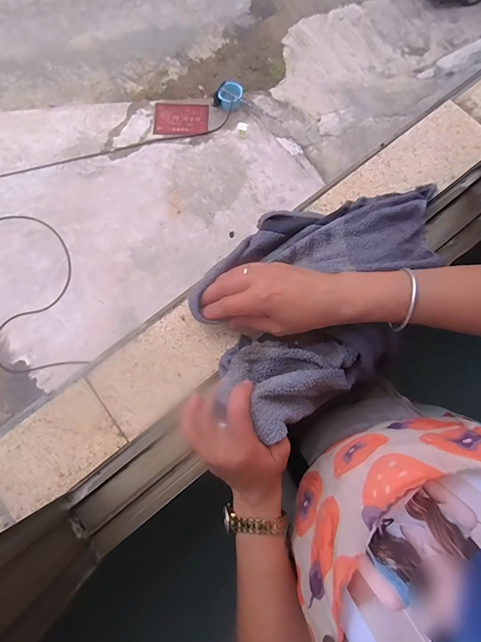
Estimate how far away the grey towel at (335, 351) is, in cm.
37.5
